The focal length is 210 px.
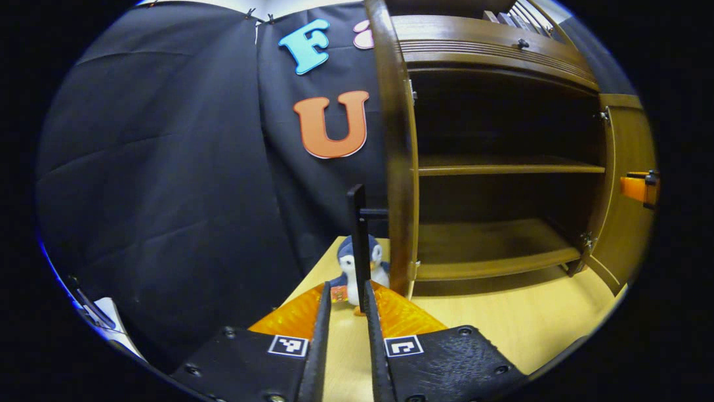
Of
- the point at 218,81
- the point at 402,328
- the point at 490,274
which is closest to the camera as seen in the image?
the point at 402,328

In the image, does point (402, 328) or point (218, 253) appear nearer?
point (402, 328)

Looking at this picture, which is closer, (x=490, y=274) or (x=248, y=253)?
(x=490, y=274)

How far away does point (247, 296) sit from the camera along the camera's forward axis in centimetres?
66.9

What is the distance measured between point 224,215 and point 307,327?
665 millimetres

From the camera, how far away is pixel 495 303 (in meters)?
0.39

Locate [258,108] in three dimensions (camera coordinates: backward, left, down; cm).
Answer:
(-70.5, 39.8, -42.2)

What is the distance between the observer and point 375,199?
82.7 centimetres

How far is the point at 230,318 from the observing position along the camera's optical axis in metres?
0.58

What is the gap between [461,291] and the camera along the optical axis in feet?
1.45

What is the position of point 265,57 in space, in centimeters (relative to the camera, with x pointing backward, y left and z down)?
(-62.3, 38.8, -68.0)

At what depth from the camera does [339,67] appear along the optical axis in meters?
0.65

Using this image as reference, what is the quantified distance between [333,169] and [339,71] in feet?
1.47

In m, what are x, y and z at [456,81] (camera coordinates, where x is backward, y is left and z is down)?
(-0.296, -0.186, -0.248)

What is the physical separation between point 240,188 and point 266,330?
27.48 inches

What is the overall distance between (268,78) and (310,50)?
0.22m

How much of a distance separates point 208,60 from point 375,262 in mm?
895

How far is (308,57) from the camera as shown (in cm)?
64.8

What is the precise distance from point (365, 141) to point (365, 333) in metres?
0.70

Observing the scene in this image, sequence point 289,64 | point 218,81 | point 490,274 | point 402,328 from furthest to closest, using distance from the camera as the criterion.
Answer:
1. point 289,64
2. point 218,81
3. point 490,274
4. point 402,328

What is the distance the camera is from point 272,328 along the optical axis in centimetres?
7.8

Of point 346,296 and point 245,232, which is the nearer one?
point 346,296

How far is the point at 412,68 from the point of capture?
264mm
